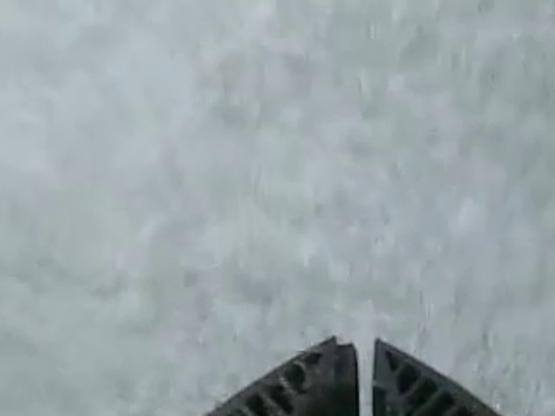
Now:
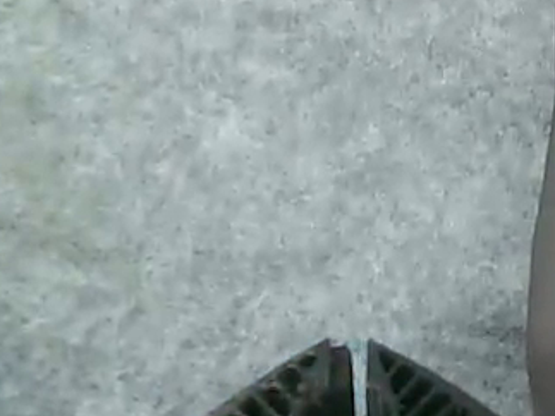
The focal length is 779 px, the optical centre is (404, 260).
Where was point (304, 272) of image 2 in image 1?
[528, 303]
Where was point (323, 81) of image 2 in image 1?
[524, 173]
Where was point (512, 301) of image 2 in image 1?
out of view
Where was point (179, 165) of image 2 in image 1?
[437, 241]
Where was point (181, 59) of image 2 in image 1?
[429, 171]
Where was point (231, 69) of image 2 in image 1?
[462, 173]
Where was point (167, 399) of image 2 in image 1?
hidden
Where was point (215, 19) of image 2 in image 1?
[448, 141]
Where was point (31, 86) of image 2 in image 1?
[339, 202]
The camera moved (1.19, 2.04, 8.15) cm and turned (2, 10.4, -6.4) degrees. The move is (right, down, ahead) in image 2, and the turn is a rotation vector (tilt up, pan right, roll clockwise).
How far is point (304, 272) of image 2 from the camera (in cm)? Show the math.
Same point in image 1: (528, 303)
Lens distortion: small
Without the rotation = (528, 303) rotated by (-2, -10.4, 6.4) degrees = (379, 335)
Shift in x = 379 - 304 = 75 px
Pixels from centre = 379 - 404 = -25 px
Depth = (focal length * move right - pixels from centre * move ahead) / shift = (779 * 1.19 - (-25) * 8.15) / 75 = (927.01 - (-203.75)) / 75 = 1130.76 / 75 = 15.1 cm
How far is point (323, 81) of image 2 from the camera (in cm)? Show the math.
Same point in image 1: (524, 173)
Lens distortion: small
Without the rotation = (524, 173) rotated by (-2, -10.4, 6.4) degrees = (389, 207)
Shift in y = 207 - 81 = 126 px
Pixels from centre = 207 - 260 = -53 px
Depth = (focal length * move down - pixels from centre * move ahead) / shift = (779 * 2.04 - (-53) * 8.15) / 126 = (1589.16 - (-431.95)) / 126 = 2021.11 / 126 = 16.0 cm
